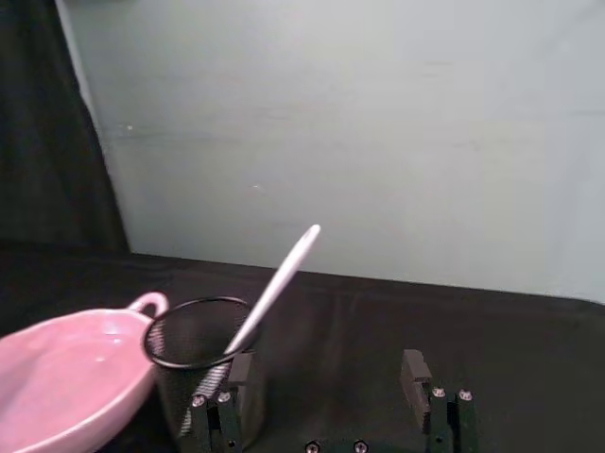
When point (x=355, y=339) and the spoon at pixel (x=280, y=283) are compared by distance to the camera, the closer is the spoon at pixel (x=280, y=283).
